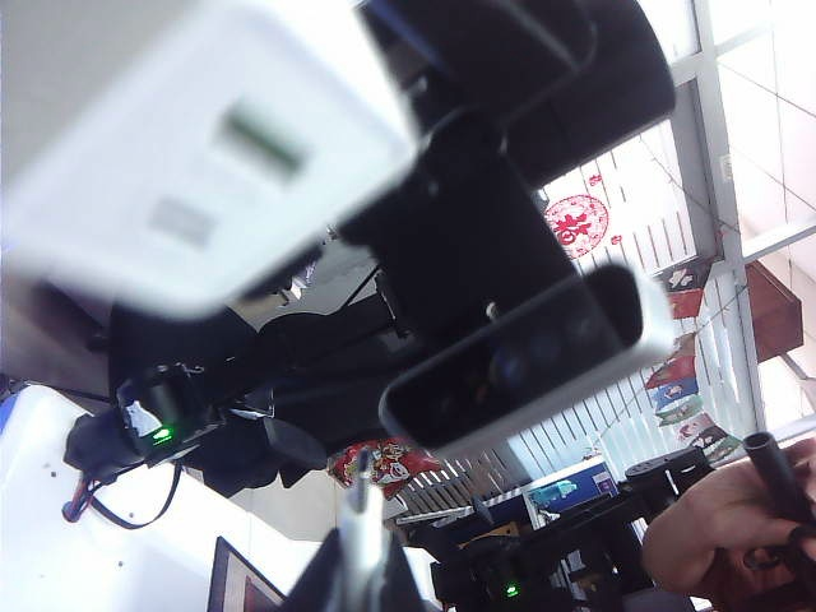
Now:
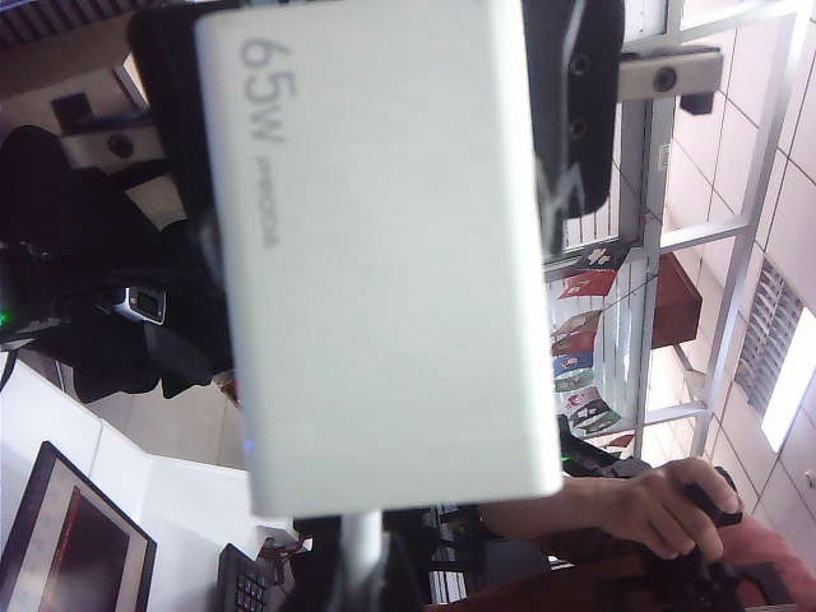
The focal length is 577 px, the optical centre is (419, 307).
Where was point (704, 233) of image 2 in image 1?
[787, 235]
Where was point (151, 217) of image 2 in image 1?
[251, 322]
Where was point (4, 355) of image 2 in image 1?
[171, 467]
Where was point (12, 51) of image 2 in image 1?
hidden
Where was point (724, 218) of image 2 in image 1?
[805, 215]
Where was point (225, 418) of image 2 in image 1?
[335, 502]
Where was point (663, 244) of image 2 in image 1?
[746, 253]
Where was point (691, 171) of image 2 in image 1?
[758, 175]
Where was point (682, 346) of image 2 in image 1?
[791, 354]
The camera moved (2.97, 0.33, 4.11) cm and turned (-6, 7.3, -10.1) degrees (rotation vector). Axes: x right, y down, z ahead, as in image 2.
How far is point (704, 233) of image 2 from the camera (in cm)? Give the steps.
Match in image 1: (787, 235)
Lens distortion: small
Without the rotation = (787, 235) rotated by (6, -7.3, 10.1) degrees = (706, 236)
Parallax in y = 236 - 233 = 3 px, too small to triangulate
Depth: about 271.2 cm
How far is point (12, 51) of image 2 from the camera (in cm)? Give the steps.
Match in image 1: hidden, so can't triangulate
Depth: about 141.0 cm
